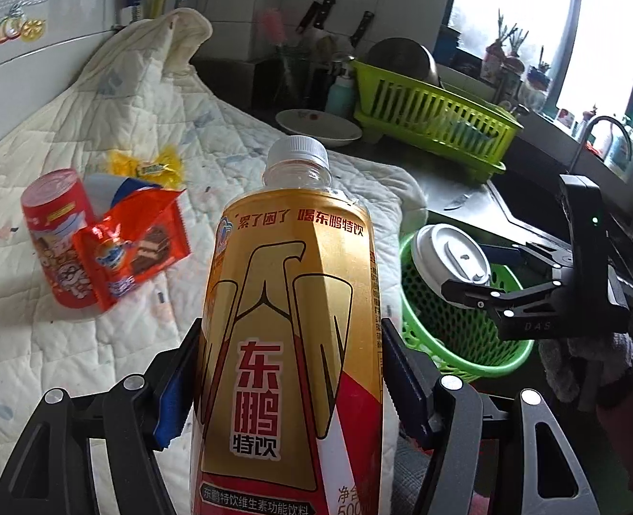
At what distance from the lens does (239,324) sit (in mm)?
84

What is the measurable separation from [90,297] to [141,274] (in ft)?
0.17

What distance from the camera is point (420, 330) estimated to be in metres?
0.33

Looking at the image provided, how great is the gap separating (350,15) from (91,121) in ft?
2.48

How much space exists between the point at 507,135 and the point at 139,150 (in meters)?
0.74

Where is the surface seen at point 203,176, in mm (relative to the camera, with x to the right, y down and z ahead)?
(-162, -117, 392)

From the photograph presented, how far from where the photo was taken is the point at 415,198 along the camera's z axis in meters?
0.46

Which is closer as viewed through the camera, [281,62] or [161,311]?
[161,311]

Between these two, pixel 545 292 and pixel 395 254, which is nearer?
pixel 545 292

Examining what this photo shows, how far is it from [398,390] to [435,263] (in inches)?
6.37

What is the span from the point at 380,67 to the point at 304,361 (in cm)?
65.0

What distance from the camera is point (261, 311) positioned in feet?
0.28

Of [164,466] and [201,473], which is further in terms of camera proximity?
[164,466]

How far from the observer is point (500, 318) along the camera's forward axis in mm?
163

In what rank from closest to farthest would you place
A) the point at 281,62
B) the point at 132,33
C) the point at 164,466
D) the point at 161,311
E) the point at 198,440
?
the point at 198,440 → the point at 164,466 → the point at 161,311 → the point at 132,33 → the point at 281,62

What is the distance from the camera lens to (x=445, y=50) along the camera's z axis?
691mm

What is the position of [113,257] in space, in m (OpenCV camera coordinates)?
(-0.158, 0.001, 0.193)

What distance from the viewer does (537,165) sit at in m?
0.81

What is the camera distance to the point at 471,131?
1.833 feet

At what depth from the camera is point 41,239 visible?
149 millimetres

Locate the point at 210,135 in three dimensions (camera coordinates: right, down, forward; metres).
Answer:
(-0.176, -0.207, 0.448)

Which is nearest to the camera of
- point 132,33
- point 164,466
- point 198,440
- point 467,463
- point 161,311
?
point 467,463

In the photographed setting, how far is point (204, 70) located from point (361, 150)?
0.45 meters
